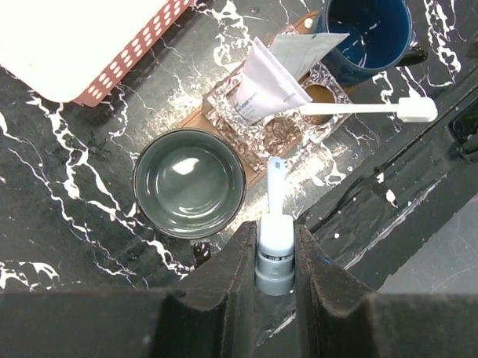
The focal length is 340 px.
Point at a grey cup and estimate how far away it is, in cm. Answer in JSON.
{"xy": [189, 183], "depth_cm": 35.3}
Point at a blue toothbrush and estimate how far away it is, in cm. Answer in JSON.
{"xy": [275, 235], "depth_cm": 12.8}
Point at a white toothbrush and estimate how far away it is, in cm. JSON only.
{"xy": [362, 110], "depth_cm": 28.9}
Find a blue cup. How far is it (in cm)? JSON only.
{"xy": [366, 35], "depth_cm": 37.9}
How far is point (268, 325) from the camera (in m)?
0.42
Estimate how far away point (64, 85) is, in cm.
34.6
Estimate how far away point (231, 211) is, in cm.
28.6
